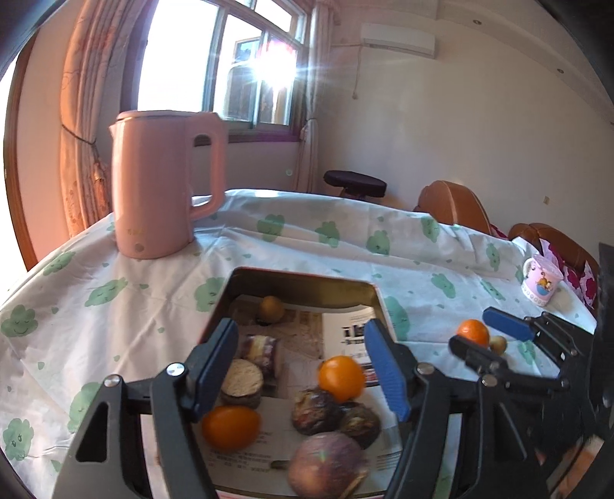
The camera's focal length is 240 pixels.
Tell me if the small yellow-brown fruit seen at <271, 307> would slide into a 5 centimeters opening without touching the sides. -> yes
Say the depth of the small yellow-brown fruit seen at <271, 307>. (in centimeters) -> 22.1 centimeters
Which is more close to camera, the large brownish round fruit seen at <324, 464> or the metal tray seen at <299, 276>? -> the large brownish round fruit
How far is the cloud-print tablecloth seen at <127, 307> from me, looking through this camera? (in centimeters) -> 20.9 centimeters
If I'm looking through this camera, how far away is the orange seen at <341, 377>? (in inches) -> 6.0 inches
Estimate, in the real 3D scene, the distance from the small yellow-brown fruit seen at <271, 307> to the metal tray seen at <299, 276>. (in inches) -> 1.7 inches
